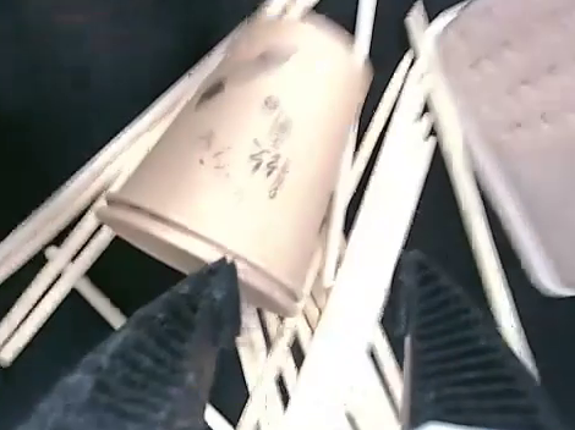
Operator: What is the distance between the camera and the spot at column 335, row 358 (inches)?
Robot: 9.4
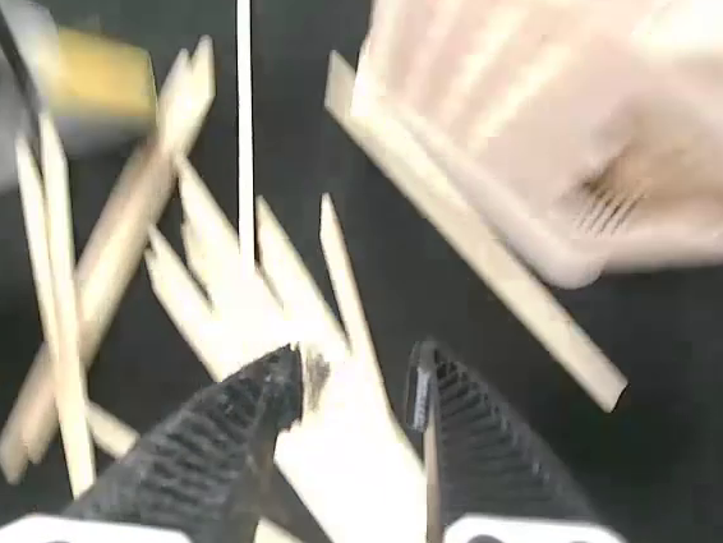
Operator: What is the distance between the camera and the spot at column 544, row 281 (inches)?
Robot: 9.7
